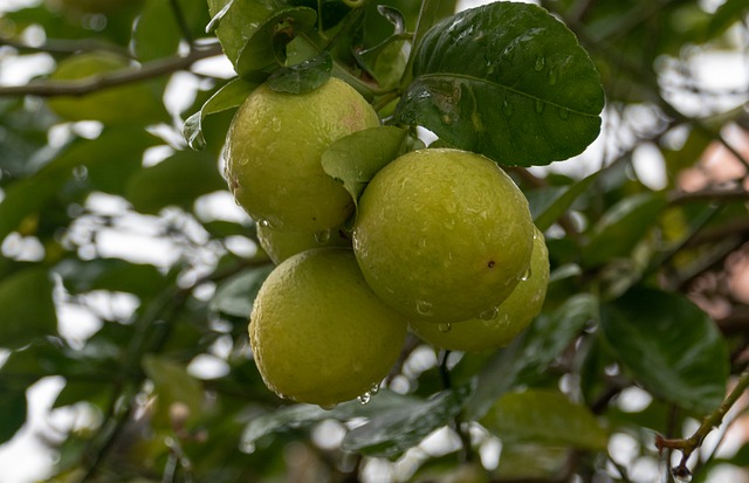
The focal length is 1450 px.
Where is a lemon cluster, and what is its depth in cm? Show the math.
Pixel: (387, 256)
Opposite edges: (226, 165), (521, 329)
Size in the image = sqrt((521 - 226)**2 + (329 - 165)**2) = 338 px
Real size ~ 12.0 cm
Distance = focal length * real size / size in the image = 1450 * 12.0 / 338 = 51.5 cm
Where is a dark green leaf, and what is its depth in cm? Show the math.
Pixel: (668, 346)
Opposite edges: (616, 299), (722, 395)
Size in the image = sqrt((722 - 616)**2 + (395 - 299)**2) = 143 px
Real size ~ 7.0 cm
Distance = focal length * real size / size in the image = 1450 * 7.0 / 143 = 71.0 cm
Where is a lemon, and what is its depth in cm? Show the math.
Pixel: (442, 235)
Opposite edges: (358, 214), (529, 254)
Size in the image = sqrt((529 - 358)**2 + (254 - 214)**2) = 176 px
Real size ~ 6.1 cm
Distance = focal length * real size / size in the image = 1450 * 6.1 / 176 = 50.3 cm
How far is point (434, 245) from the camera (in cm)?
49.9
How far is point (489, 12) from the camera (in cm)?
52.4
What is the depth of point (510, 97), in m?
0.53
